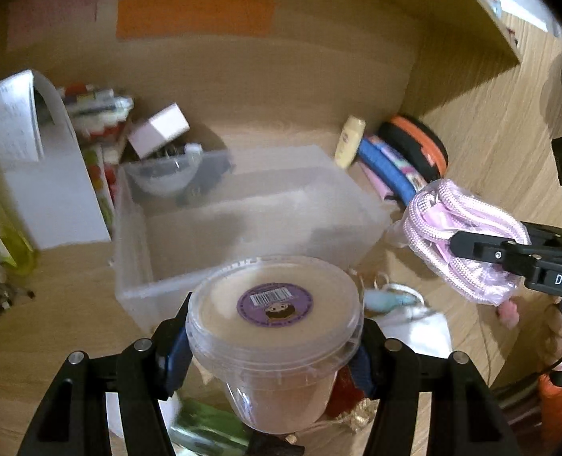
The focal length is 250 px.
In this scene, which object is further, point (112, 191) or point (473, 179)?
point (473, 179)

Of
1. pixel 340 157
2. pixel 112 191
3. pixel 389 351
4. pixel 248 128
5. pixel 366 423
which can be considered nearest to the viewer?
pixel 389 351

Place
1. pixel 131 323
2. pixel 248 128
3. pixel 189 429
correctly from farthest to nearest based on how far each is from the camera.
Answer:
pixel 248 128
pixel 131 323
pixel 189 429

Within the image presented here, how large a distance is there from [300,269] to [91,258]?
0.255m

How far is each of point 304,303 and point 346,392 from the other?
13.4 cm

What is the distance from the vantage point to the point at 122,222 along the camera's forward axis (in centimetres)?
18.9

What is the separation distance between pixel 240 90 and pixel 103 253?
0.293 meters

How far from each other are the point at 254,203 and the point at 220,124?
0.464ft

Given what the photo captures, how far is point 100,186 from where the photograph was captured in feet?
0.741

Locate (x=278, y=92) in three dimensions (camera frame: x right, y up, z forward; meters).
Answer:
(-0.001, 0.215, 0.345)

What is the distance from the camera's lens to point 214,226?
0.289 meters

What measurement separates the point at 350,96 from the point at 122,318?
1.551 ft

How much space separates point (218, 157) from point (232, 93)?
0.410 ft

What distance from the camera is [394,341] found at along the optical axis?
0.073 meters

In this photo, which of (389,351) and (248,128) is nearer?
(389,351)

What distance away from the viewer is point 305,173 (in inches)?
13.63

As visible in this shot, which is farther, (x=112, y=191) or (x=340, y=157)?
(x=340, y=157)

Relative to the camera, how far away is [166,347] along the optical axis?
7.1 cm

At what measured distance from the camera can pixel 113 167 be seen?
22.3cm

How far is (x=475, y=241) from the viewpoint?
0.124m

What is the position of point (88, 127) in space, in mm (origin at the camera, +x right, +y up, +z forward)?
(-182, 99, 165)

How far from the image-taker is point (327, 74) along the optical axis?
0.345 meters

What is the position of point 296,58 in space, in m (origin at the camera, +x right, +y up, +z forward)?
(0.027, 0.260, 0.309)
